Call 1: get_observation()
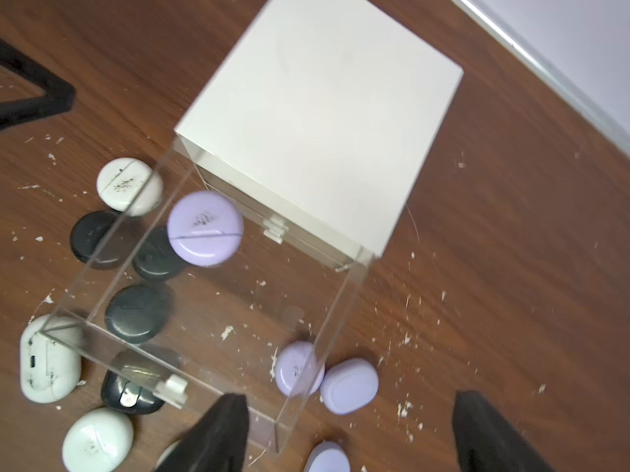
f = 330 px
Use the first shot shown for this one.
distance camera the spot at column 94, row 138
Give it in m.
0.361 m
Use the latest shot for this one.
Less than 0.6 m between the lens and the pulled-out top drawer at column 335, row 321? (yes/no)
yes
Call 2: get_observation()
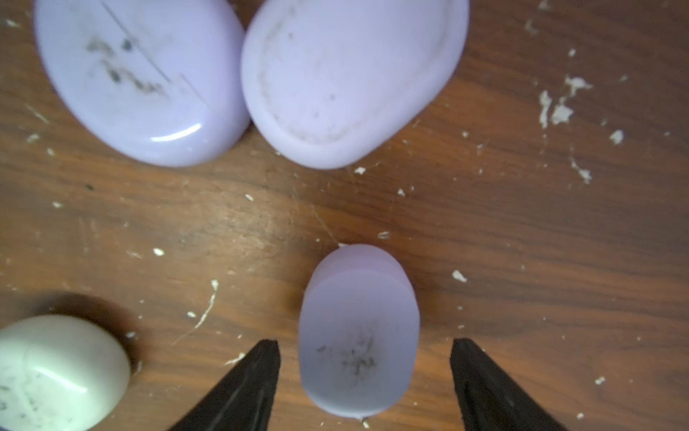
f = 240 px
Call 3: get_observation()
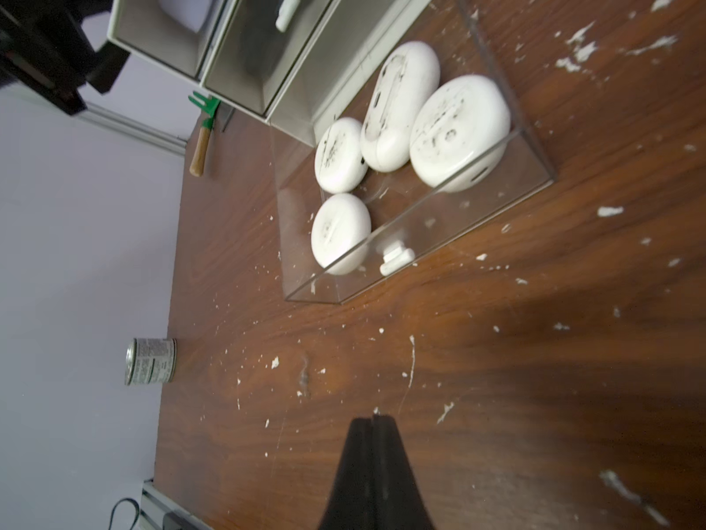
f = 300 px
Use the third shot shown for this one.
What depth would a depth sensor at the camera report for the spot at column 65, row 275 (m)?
0.592 m
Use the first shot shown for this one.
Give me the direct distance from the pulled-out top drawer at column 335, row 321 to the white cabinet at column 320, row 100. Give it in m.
0.215 m
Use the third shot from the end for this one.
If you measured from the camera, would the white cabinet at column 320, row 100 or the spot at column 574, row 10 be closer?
the white cabinet at column 320, row 100
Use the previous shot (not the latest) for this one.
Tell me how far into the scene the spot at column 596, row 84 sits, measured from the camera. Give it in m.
0.086 m
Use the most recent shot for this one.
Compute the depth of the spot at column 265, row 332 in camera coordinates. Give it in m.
0.309 m
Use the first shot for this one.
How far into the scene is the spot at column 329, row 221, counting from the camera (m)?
0.233 m
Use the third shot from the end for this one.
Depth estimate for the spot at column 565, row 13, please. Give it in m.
0.397 m
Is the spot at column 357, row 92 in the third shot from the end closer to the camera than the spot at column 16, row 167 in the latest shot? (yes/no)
yes
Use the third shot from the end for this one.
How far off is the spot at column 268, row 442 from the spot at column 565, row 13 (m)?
0.597 m
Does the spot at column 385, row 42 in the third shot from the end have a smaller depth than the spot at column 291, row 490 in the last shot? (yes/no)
no
